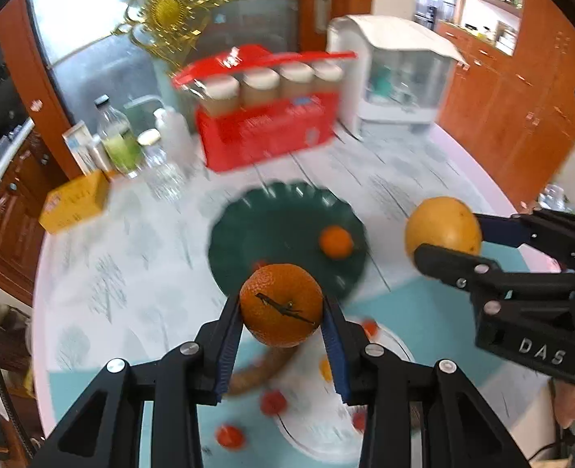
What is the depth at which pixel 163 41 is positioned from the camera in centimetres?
37.3

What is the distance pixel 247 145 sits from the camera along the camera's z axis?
443 millimetres

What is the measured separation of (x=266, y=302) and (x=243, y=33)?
59.8 cm

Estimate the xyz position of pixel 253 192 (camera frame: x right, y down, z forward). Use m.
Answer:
(-0.058, -0.071, 0.424)

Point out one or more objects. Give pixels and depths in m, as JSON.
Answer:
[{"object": "stem", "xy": [283, 311], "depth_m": 0.103}]

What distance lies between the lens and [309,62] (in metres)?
0.371

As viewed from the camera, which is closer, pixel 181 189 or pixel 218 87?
pixel 218 87

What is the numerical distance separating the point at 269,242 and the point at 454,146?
0.614m

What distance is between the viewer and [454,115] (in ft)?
5.234

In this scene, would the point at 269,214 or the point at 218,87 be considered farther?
the point at 269,214

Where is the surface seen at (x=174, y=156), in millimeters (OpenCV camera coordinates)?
(-226, -157, 450)

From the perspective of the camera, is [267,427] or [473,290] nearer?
[473,290]

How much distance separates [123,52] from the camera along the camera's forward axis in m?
0.355

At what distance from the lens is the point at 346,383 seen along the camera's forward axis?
2.53 inches

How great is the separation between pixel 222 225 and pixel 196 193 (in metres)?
0.118

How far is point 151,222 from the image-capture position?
16.35 inches

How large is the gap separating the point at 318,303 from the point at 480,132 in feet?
6.979

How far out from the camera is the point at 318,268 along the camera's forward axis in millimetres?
368
